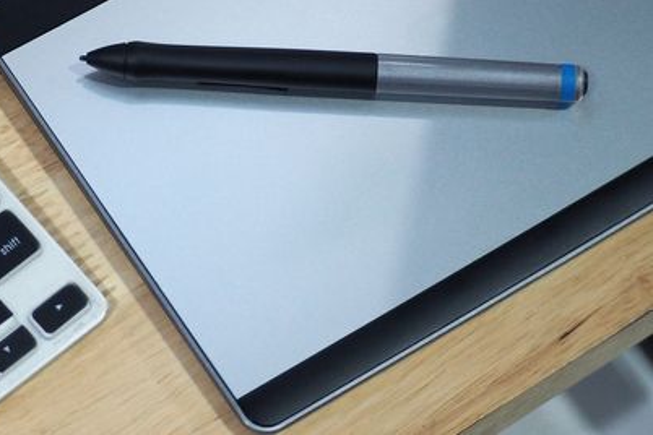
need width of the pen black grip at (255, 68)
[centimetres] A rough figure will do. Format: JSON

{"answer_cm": 1}

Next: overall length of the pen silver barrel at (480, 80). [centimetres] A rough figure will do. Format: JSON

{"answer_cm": 6}

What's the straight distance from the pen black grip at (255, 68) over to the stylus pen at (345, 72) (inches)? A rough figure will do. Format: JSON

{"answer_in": 1}

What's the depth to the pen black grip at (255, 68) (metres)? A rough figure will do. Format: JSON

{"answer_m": 0.50}

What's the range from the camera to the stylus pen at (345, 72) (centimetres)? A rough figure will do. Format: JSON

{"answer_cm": 49}

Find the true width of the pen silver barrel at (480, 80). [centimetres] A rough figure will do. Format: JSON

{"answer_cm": 1}

